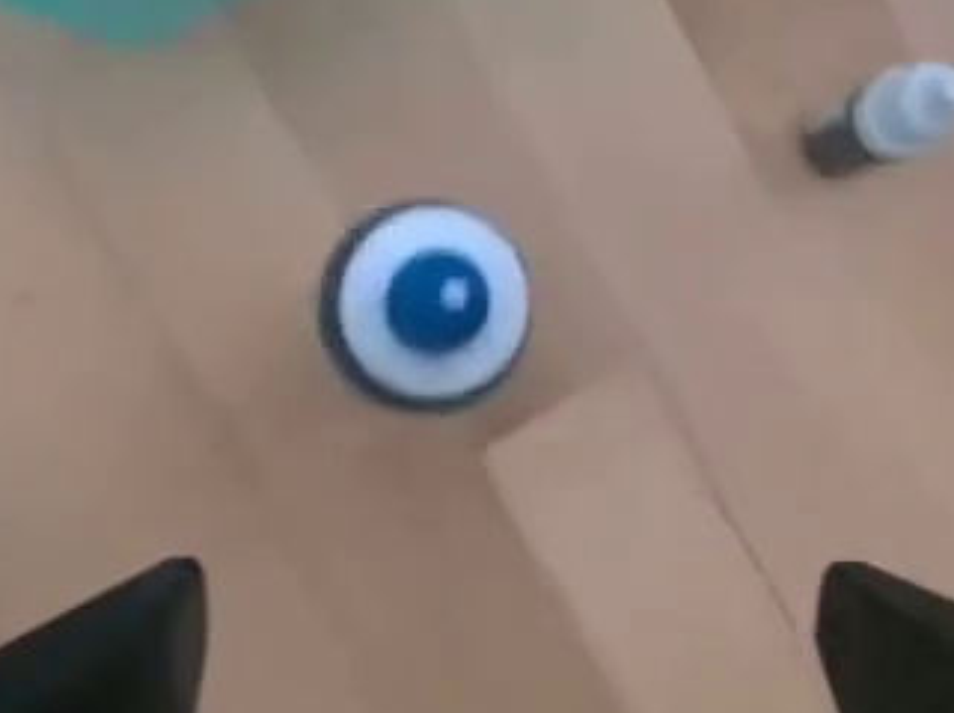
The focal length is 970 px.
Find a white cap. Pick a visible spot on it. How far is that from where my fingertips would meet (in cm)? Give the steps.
Where the fingertips would meet: at (528, 612), depth ≈ 10.9 cm
White cap: at (919, 99), depth ≈ 20.4 cm
Forward = object depth − fingertip depth = 20.4 − 10.9 = 9.5 cm
Right of the fingertips ≈ 9.3 cm
Down from the fingertips ≈ -9.3 cm
Straight-line distance = √(forward² + right² + down²) = √(9.5² + 9.3² + (-9.3)²) = 16.2 cm
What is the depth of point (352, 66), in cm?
22.8
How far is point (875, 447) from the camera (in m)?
0.244
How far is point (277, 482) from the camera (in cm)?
23.3
